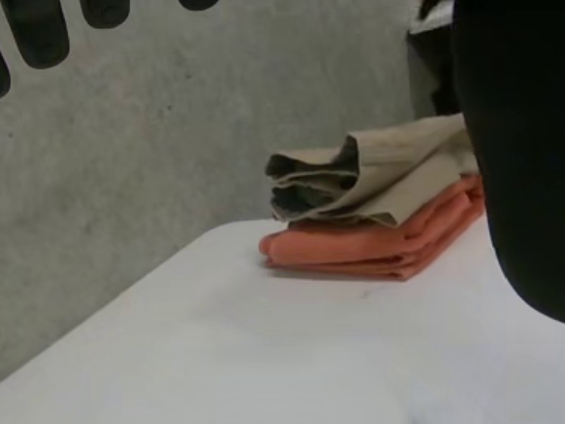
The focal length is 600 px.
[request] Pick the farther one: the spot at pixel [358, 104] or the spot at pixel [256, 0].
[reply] The spot at pixel [358, 104]
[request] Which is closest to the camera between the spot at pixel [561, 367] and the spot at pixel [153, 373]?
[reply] The spot at pixel [561, 367]
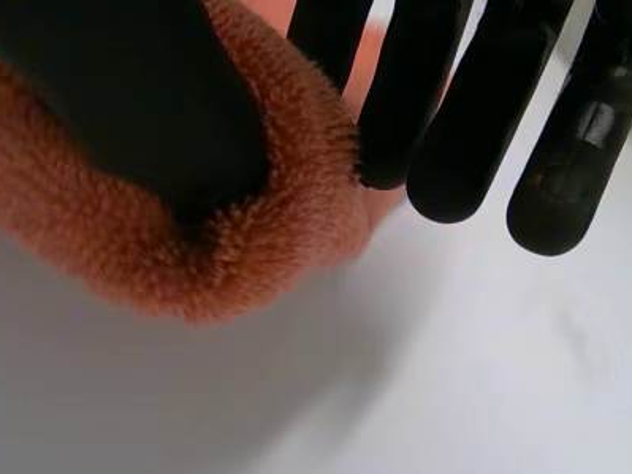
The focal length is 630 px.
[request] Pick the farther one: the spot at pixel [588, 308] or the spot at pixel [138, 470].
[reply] The spot at pixel [588, 308]
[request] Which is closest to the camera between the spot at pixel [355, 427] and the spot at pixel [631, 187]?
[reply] The spot at pixel [355, 427]
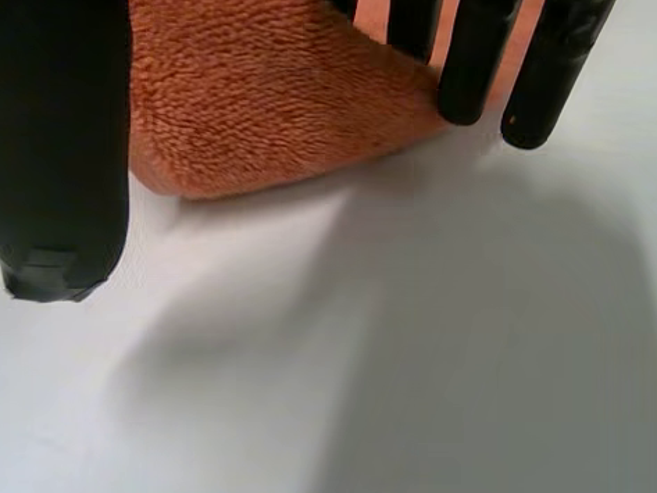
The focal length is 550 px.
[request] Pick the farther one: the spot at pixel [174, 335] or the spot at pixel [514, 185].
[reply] The spot at pixel [514, 185]
